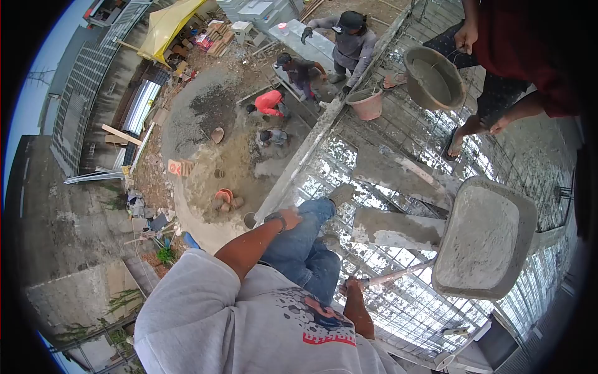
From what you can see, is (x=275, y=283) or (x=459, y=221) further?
(x=459, y=221)

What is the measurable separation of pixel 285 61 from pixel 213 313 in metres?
2.673

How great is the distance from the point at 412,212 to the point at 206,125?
5.669 metres

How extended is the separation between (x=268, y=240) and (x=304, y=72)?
8.805 feet

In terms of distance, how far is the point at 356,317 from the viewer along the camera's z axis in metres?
0.439

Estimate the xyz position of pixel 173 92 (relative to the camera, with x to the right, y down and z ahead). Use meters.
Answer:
(-4.340, -3.402, 4.921)

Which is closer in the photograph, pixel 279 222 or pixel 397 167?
pixel 279 222

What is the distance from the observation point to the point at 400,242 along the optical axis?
1.143 m

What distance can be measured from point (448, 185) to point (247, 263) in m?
1.325

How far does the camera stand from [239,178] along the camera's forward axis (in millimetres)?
4653

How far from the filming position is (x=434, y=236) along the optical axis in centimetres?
109.2

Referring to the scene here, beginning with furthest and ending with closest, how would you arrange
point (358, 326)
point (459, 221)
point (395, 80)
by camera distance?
point (395, 80) → point (459, 221) → point (358, 326)

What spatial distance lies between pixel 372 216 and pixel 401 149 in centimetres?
49.7

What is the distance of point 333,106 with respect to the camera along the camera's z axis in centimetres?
155.9

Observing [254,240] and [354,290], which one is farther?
[354,290]

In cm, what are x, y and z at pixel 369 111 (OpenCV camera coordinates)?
(40.8, -46.6, 99.9)

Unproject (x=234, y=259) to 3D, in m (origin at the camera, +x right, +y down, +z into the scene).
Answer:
(-0.138, 0.147, 0.375)

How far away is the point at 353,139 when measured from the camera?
1.210 meters

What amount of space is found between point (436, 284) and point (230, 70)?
21.226ft

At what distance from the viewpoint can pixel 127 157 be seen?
216.97 inches

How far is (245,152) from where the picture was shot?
15.146 ft

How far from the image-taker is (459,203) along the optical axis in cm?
65.8

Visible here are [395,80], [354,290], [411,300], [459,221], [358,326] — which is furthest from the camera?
[411,300]
